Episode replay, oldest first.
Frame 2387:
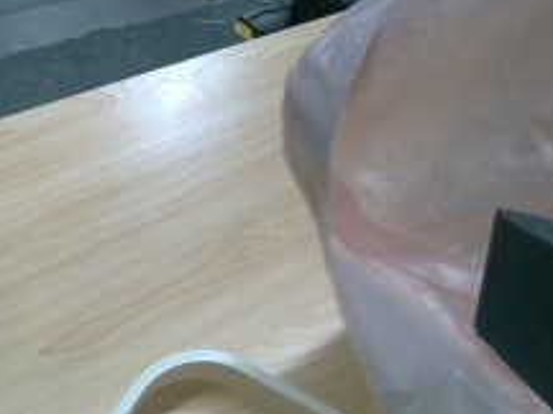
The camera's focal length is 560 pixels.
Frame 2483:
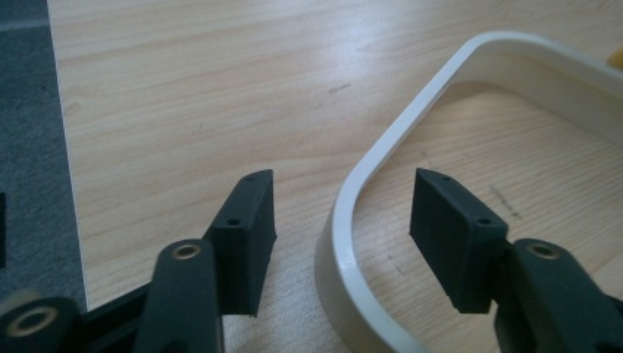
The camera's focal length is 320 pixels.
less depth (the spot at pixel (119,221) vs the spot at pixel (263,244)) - The spot at pixel (263,244).
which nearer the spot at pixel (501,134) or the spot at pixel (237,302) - The spot at pixel (237,302).
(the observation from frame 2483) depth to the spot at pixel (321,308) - 11.6 centimeters.
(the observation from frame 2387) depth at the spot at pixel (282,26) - 169.7 centimeters.
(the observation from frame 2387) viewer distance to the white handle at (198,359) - 24.7 centimeters.
